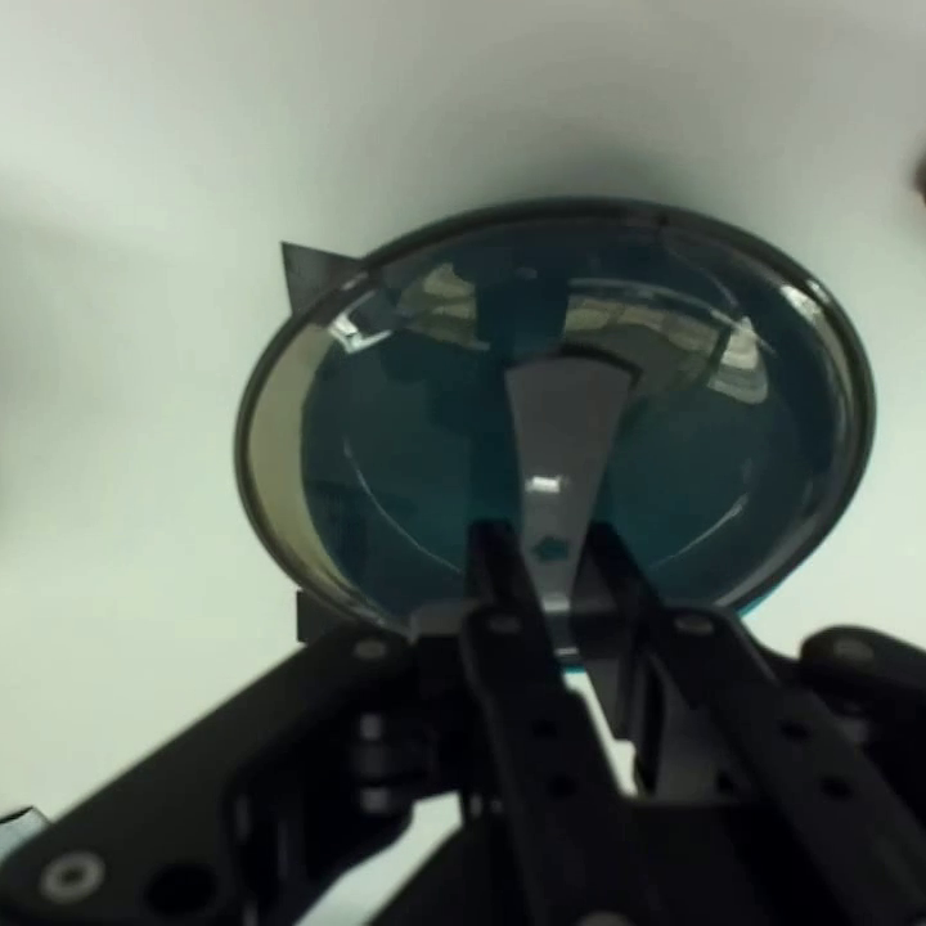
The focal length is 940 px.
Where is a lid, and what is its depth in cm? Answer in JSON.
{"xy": [592, 342], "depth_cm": 16.9}
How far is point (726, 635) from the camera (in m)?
0.125
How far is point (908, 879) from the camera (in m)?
0.075
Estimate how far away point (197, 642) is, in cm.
28.7
